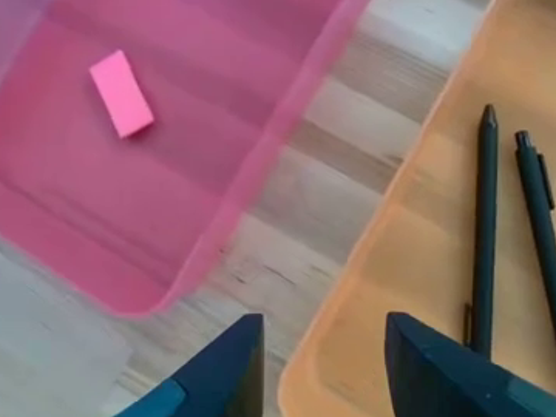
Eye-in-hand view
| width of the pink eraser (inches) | 0.9 |
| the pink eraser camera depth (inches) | 11.2 |
